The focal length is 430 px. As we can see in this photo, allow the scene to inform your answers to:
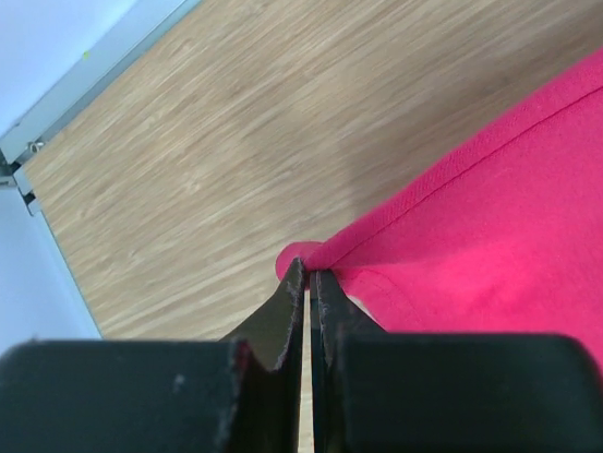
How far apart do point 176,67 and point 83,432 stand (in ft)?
0.848

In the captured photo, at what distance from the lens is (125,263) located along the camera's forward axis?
31.0 cm

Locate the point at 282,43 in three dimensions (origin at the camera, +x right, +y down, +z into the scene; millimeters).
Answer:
(-10, -97, 224)

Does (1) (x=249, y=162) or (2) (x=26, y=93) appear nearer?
(1) (x=249, y=162)

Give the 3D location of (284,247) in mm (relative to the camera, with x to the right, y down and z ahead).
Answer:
(-10, 12, 249)

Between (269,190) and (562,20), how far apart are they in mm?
161

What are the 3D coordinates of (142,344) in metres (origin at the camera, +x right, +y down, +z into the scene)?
(-0.013, 0.010, 0.035)

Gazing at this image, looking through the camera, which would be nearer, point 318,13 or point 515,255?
point 515,255

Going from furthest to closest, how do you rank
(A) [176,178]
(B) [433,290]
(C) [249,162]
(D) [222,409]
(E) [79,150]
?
(E) [79,150] → (A) [176,178] → (C) [249,162] → (B) [433,290] → (D) [222,409]

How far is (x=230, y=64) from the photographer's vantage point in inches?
9.47

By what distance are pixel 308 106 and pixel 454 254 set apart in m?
0.106

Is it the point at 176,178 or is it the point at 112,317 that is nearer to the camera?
the point at 176,178

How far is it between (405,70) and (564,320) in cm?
13.8

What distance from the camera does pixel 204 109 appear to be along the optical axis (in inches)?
10.02

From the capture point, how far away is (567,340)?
3.5 cm

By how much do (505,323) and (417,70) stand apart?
128 mm

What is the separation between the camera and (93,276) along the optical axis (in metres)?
0.329

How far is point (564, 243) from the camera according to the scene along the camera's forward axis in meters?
0.182

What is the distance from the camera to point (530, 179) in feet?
0.589

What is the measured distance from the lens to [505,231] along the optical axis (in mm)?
190

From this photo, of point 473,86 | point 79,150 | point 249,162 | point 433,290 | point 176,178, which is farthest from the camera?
point 79,150

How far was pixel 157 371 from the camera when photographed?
0.110 feet

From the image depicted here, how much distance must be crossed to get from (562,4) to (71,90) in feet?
1.032
